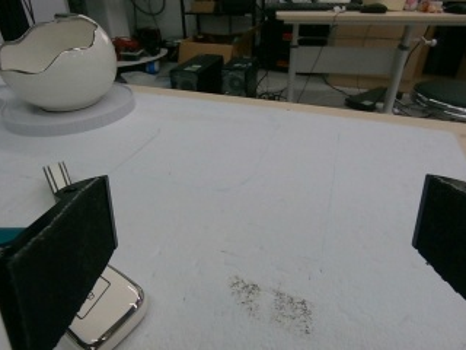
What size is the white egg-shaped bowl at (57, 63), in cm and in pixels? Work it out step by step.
True span ≈ 12.9 cm
Opposite edges: (7, 85), (112, 46)
Apparent span = √((112 − 7)² + (85 − 46)²) = 112 px
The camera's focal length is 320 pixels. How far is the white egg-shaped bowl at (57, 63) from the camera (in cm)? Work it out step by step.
Depth = focal length × true span ÷ apparent span = 320 × 12.9 ÷ 112 = 36.9 cm
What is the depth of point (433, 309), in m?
0.18
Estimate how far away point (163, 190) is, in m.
0.28
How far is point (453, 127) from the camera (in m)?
0.38
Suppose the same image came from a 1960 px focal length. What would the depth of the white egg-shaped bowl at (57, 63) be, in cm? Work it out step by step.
Depth = focal length × true span ÷ apparent span = 1960 × 12.9 ÷ 112 = 225.8 cm
